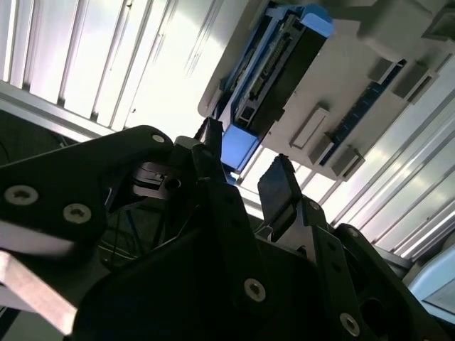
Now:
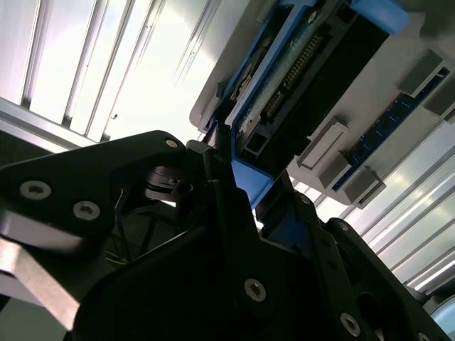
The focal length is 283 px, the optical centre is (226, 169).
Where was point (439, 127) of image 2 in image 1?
[407, 108]
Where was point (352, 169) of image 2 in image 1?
[335, 146]
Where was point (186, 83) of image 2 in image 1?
[193, 80]
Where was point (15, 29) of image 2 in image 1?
[53, 43]
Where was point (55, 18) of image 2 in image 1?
[85, 32]
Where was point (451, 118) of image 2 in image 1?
[413, 100]
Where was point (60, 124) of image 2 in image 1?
[89, 118]
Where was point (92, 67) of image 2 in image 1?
[114, 70]
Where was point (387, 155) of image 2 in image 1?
[365, 134]
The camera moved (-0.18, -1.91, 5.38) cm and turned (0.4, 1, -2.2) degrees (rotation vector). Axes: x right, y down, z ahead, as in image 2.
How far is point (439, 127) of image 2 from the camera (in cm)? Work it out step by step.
Match in image 1: (407, 108)
Lens distortion: small
Without the rotation = (407, 108) rotated by (-0.4, -1, 2.2) degrees = (402, 118)
Parallax in x = 402 - 439 = -37 px
Pixels from centre = 402 - 226 = 176 px
Depth = (focal length · move right - pixels from centre · move ahead) / parallax = (283 · (-0.18) - 176 · 5.38) / (-37) = (-50.94 - 946.88) / (-37) = -997.82 / (-37) = 27.0 cm
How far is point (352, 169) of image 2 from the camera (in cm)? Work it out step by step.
Match in image 1: (335, 146)
Lens distortion: small
Without the rotation = (335, 146) rotated by (-0.4, -1, 2.2) degrees = (330, 152)
Parallax in x = 330 - 352 = -22 px
Pixels from centre = 330 - 226 = 104 px
Depth = (focal length · move right - pixels from centre · move ahead) / parallax = (283 · (-0.18) - 104 · 5.38) / (-22) = (-50.94 - 559.52) / (-22) = -610.46 / (-22) = 27.7 cm
